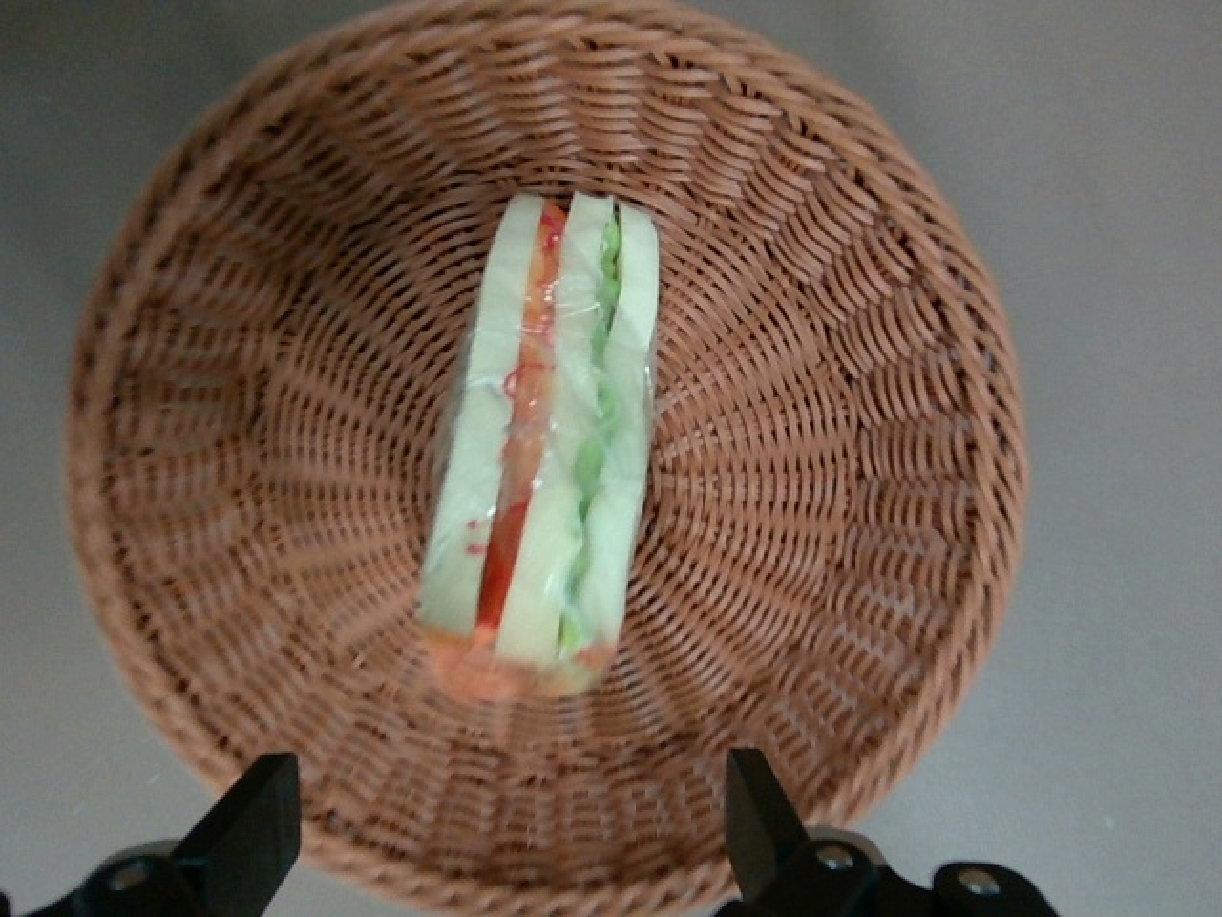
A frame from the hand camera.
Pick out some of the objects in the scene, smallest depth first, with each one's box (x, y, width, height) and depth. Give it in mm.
- wrapped sandwich: [418, 195, 241, 506], 182 mm
- brown wicker basket: [69, 0, 956, 915], 271 mm

